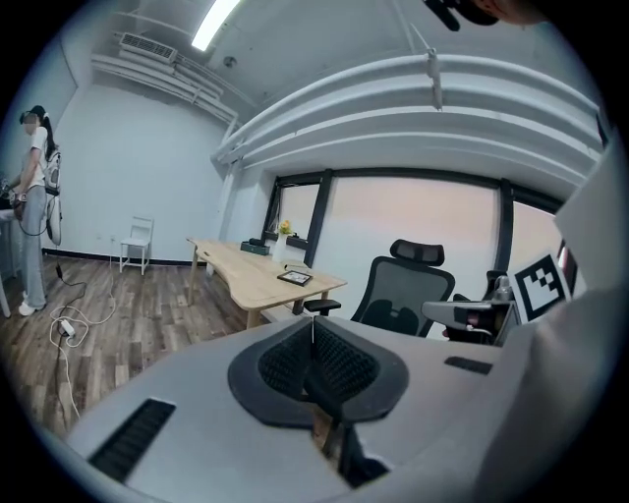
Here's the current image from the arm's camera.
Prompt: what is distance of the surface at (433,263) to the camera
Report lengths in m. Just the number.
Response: 0.747

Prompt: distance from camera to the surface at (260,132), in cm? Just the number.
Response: 143.3

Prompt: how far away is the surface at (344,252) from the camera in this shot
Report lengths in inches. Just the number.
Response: 57.1

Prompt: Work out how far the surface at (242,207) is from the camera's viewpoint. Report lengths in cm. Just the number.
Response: 210.2

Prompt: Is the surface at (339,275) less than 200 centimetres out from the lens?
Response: Yes.

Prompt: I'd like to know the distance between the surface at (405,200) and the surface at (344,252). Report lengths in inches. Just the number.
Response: 29.3

